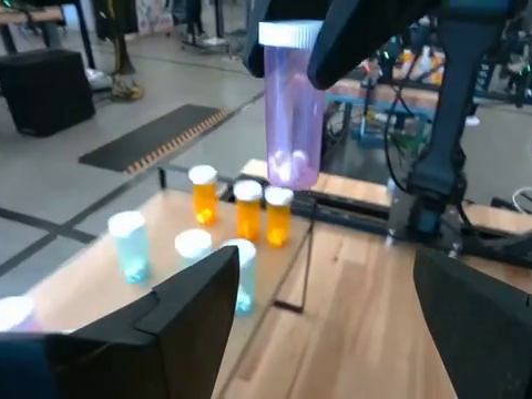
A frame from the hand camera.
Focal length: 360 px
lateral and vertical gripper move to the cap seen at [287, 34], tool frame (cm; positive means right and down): (-1.5, -6.7)
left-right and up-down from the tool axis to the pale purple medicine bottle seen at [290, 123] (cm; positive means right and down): (-1.4, -3.7)
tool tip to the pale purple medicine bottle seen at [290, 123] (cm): 5.5
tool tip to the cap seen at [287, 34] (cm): 7.5
